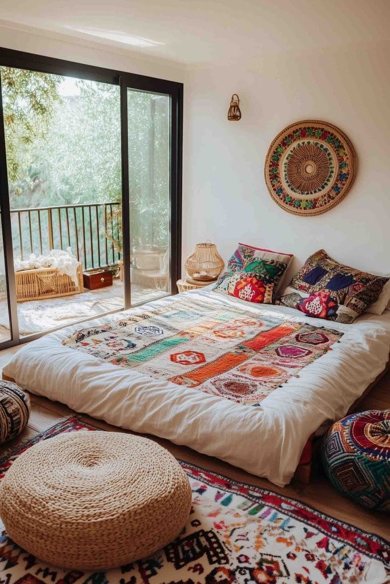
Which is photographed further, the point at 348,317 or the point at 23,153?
the point at 23,153

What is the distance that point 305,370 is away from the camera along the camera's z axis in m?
2.82

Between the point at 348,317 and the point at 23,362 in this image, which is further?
the point at 348,317

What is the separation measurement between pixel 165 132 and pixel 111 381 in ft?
9.92

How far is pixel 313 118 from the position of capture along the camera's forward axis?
419 cm

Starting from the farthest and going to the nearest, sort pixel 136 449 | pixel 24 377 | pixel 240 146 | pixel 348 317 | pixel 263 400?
1. pixel 240 146
2. pixel 348 317
3. pixel 24 377
4. pixel 263 400
5. pixel 136 449

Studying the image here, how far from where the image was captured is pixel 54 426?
273 centimetres

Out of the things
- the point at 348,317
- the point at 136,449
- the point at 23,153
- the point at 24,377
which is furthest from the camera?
the point at 23,153

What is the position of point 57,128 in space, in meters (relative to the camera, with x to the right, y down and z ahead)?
(-1.66, -1.98, 6.05)

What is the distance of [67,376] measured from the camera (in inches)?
113

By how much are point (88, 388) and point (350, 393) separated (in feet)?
4.78

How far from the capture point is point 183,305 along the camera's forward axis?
4.04 meters

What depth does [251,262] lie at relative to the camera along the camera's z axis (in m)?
4.38

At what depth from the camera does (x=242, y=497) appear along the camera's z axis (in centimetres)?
219

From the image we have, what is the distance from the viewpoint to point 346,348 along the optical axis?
3.15m

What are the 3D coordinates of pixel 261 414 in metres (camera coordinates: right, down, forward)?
(0.31, 0.58, 2.36)

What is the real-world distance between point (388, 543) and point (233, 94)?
387 cm

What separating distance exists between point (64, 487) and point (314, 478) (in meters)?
1.17

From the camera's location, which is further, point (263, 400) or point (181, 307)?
point (181, 307)

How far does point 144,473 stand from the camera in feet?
6.40

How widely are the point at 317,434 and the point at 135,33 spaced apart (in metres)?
3.07

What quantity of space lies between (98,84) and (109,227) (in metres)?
1.89

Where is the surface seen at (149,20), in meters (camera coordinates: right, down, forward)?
(-0.30, -1.79, 3.30)
